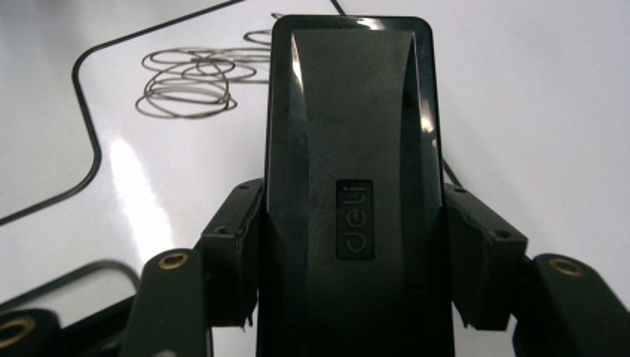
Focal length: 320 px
<question>What is the depth value of the spot at (69, 271) (cm)?</question>
<answer>14.7</answer>
<question>between the spot at (152, 78) and the spot at (231, 281) which is further from camera</question>
<answer>spot at (152, 78)</answer>
<question>Not the pixel distance, the real one: how far is the spot at (208, 161) from the spot at (69, 271) (cm)?</question>
<answer>8.0</answer>
<question>I wonder if the spot at (526, 191) is further away from the camera than the spot at (430, 319). Reply YES or NO.</question>
<answer>YES.</answer>
<question>Check whether the distance from the camera to the spot at (208, 161) exceeds 36 cm. Reply YES or NO.</question>
<answer>NO.</answer>
<question>The spot at (293, 104) — depth (cm)?</question>
<answer>7.9</answer>
